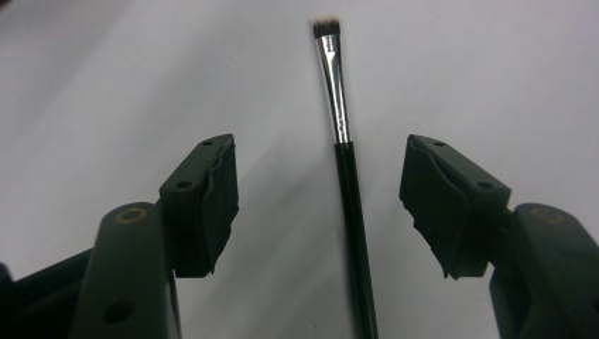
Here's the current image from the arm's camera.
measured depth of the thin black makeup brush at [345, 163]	12 cm
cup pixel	cup not visible
